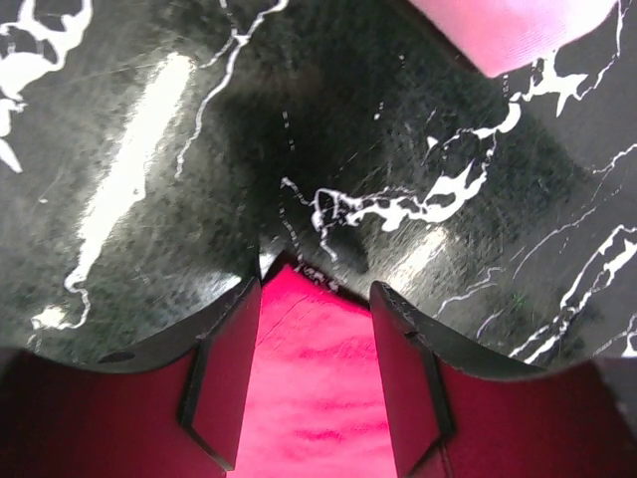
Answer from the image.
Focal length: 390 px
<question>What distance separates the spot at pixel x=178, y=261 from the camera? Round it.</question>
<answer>Approximately 15 cm.</answer>
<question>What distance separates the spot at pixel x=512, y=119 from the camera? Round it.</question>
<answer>Approximately 14 cm.</answer>
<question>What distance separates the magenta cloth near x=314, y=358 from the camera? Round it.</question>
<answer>Approximately 18 cm.</answer>
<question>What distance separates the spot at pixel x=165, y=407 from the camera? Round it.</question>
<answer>Approximately 6 cm.</answer>
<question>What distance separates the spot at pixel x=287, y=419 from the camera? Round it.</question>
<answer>Approximately 19 cm.</answer>
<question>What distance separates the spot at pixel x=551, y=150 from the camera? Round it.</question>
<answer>Approximately 14 cm.</answer>
